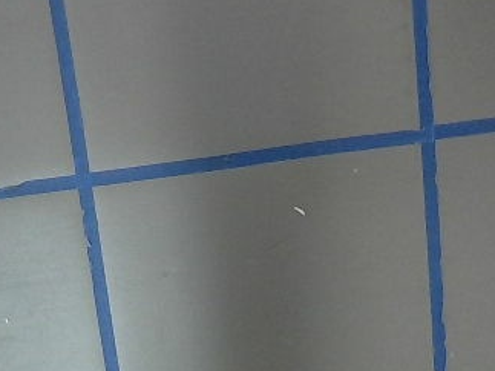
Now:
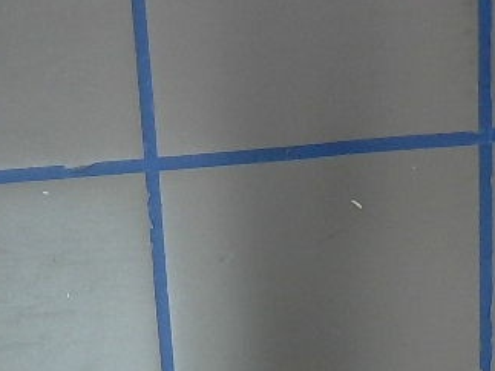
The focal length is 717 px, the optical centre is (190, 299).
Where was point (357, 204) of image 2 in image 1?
[300, 211]
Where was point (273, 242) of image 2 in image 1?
[216, 255]
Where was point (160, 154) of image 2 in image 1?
[92, 169]
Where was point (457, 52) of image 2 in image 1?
[394, 49]
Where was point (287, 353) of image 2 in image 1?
[237, 367]
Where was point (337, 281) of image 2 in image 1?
[285, 290]
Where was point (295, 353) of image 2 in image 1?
[245, 367]
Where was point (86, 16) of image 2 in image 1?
[5, 28]
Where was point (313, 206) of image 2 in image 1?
[255, 215]
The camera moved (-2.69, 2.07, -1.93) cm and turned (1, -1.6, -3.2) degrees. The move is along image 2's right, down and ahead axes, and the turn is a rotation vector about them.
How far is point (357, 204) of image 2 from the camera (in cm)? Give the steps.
Same point in image 1: (300, 211)
Lens distortion: small
Without the rotation = (300, 211) rotated by (-1, 1.6, 3.2) degrees = (325, 230)
Parallax in x = 325 − 357 = -32 px
Pixels from centre = 325 − 190 = 135 px
Depth = (focal length × move right − pixels from centre × move ahead) ÷ parallax = (717 × (-2.69) − 135 × (-1.93)) ÷ (-32) = (-1928.73 − (-260.55)) ÷ (-32) = -1668.18 ÷ (-32) = 52.1 cm
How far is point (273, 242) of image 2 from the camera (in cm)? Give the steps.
Same point in image 1: (216, 255)
Lens distortion: small
Without the rotation = (216, 255) rotated by (-1, 1.6, 3.2) degrees = (238, 270)
Parallax in x = 238 − 273 = -35 px
Pixels from centre = 238 − 190 = 48 px
Depth = (focal length × move right − pixels from centre × move ahead) ÷ parallax = (717 × (-2.69) − 48 × (-1.93)) ÷ (-35) = (-1928.73 − (-92.64)) ÷ (-35) = -1836.09 ÷ (-35) = 52.5 cm
